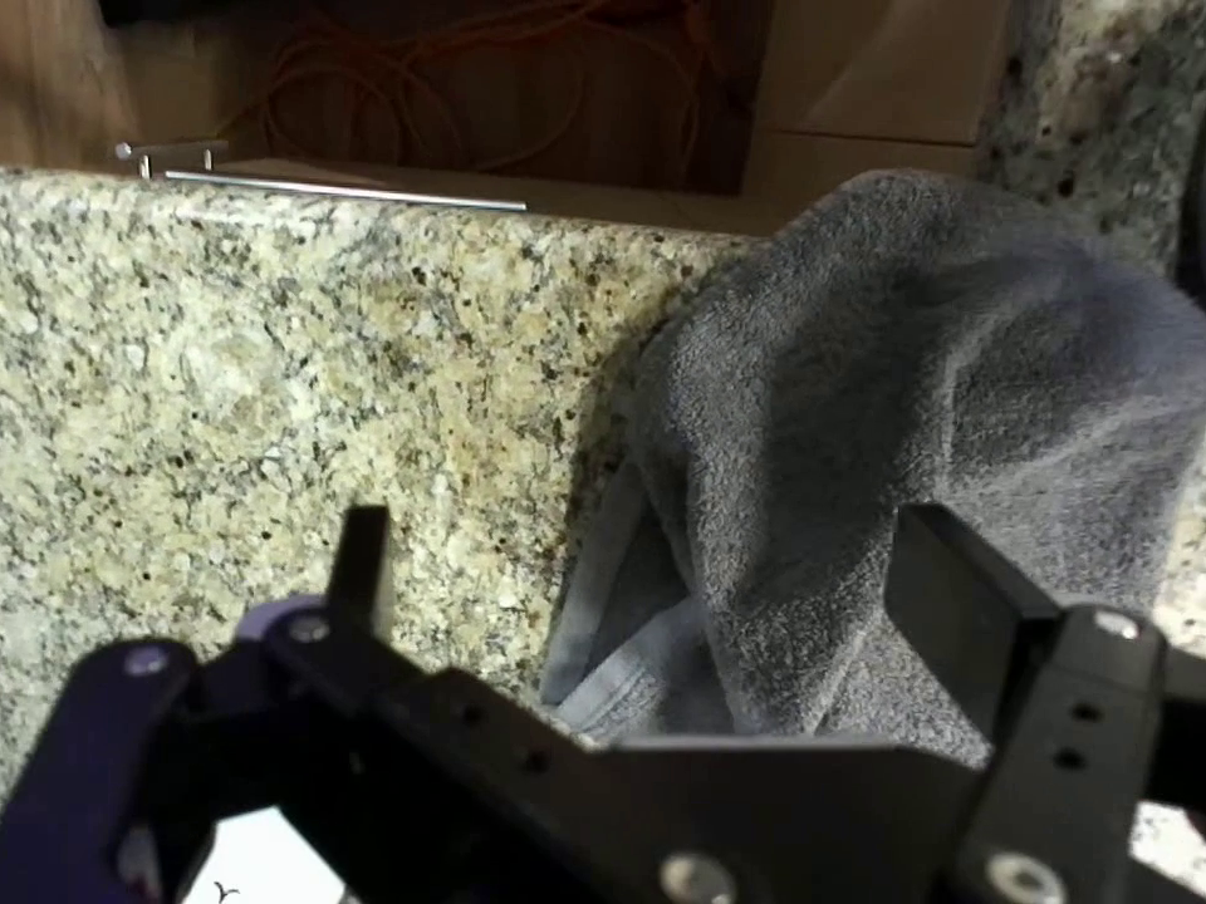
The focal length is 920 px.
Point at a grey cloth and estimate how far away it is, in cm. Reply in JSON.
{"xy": [936, 355], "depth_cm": 37.5}
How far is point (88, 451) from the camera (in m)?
0.484
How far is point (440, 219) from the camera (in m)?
0.430
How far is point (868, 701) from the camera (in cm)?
42.6
